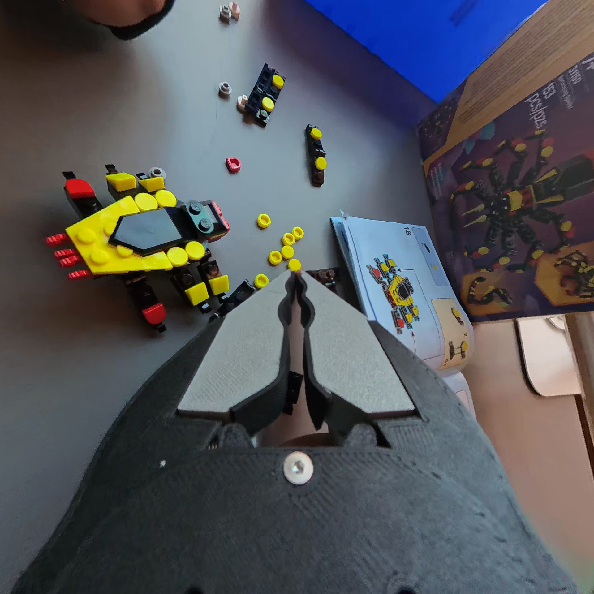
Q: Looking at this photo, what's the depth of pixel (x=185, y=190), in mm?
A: 136
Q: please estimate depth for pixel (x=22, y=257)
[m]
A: 0.101
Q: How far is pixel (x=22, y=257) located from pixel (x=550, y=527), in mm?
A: 416
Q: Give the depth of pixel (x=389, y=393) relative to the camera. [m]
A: 0.069
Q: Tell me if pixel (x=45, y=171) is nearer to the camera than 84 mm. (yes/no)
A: No.
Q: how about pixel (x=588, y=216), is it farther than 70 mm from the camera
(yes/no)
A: Yes.
